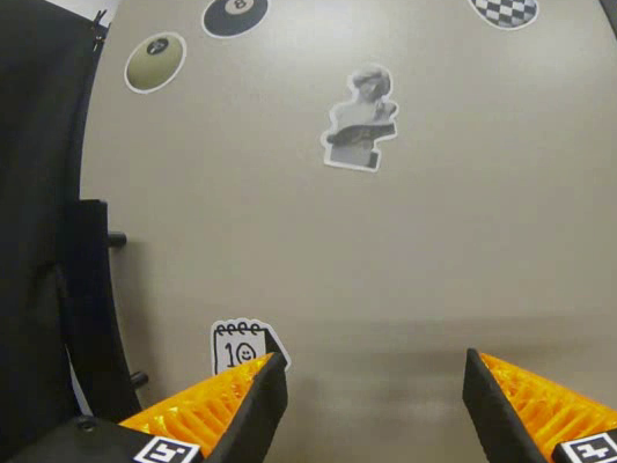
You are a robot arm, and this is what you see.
Input: between point <584, 434> and point <368, 162> which is further from camera
Reply in plain English.
Output: The more distant is point <368, 162>.
Input: Could you estimate how far the nearly closed cabinet door at <382, 242> is from the camera? In metres, please. Reply in plain English.
Output: 0.184 metres.
Input: From the camera's point of view, is point <468, 71> more than 0.1 metres away?
Output: Yep
Input: Which is further off, point <202, 229> or point <480, 299>? Reply in plain English.
Output: It's point <202, 229>.
Input: Distance of point <388, 123> from the lens? In metres, please. Reply in plain English.
Output: That's 0.186 metres.
